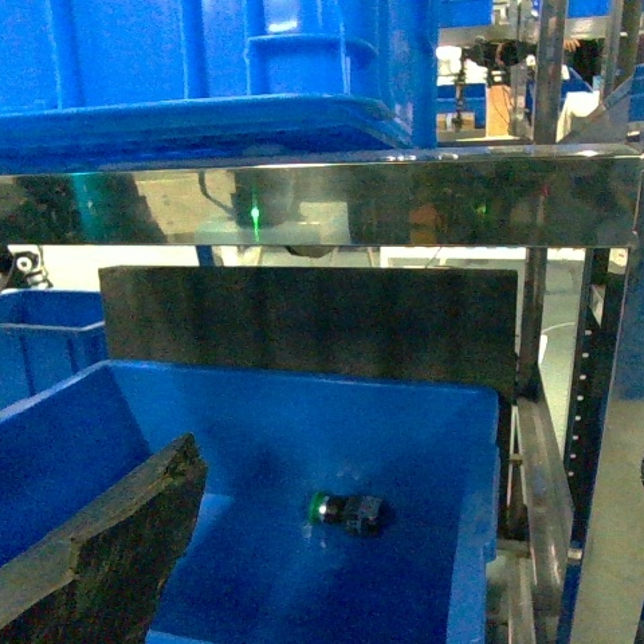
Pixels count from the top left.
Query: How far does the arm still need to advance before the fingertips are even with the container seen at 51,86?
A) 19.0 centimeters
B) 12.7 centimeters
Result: A
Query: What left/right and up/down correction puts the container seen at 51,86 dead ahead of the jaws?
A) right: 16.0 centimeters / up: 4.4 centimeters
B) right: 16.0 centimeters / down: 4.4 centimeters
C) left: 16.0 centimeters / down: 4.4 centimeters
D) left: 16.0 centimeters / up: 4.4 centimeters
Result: D
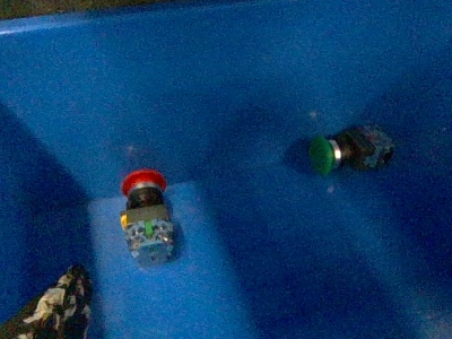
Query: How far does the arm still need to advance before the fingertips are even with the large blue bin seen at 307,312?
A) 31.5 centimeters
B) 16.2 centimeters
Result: B
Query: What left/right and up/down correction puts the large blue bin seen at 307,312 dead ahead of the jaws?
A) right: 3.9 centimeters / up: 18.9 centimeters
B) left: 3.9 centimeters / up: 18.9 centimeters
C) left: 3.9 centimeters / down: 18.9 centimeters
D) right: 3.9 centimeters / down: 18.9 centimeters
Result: D
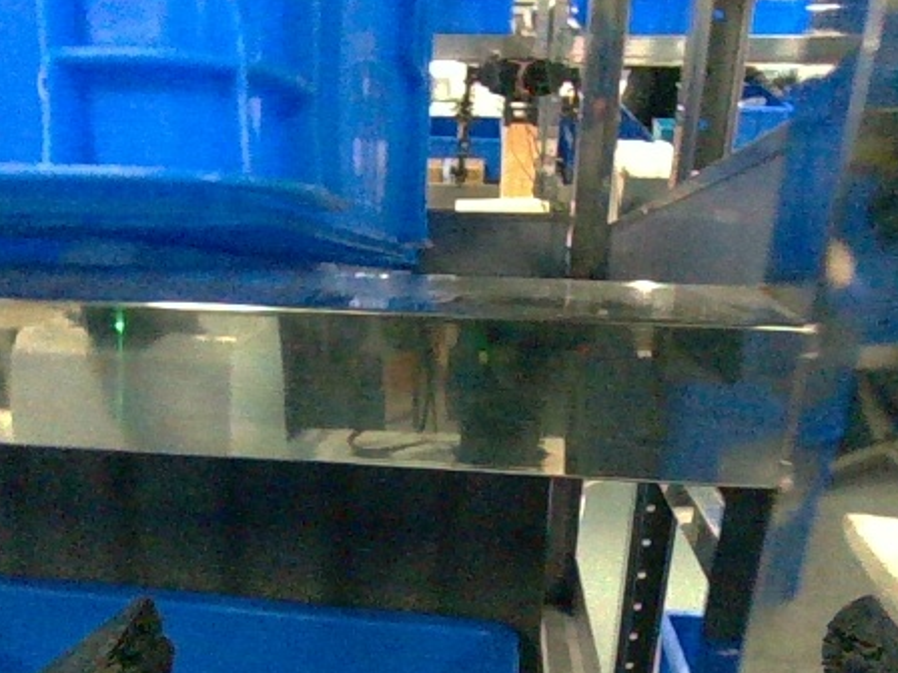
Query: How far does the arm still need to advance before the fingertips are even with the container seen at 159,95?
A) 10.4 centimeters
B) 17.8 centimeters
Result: A
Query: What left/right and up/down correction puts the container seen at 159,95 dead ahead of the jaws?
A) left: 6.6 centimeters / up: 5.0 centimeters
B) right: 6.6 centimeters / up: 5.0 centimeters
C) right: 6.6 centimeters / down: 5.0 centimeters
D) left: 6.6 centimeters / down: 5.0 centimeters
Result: A
